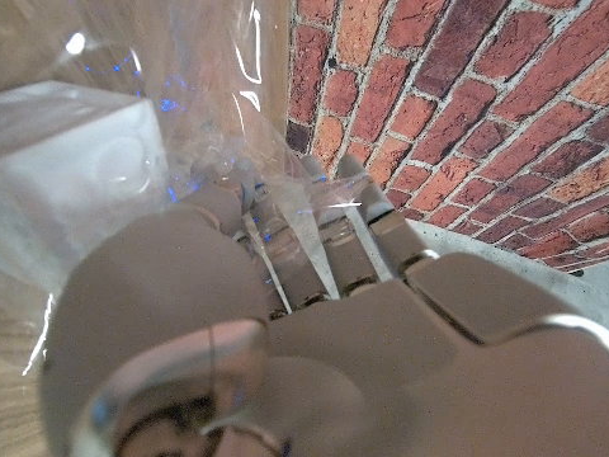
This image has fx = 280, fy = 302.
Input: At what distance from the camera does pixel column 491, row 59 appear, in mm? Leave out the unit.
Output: 418
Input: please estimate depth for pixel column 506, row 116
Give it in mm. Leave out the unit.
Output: 486
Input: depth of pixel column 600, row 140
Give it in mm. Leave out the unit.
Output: 485
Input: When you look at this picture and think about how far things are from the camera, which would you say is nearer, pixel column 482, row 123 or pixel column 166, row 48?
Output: pixel column 166, row 48
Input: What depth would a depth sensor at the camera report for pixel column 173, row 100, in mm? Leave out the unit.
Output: 197
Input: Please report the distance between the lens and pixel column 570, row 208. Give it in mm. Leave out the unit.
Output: 630
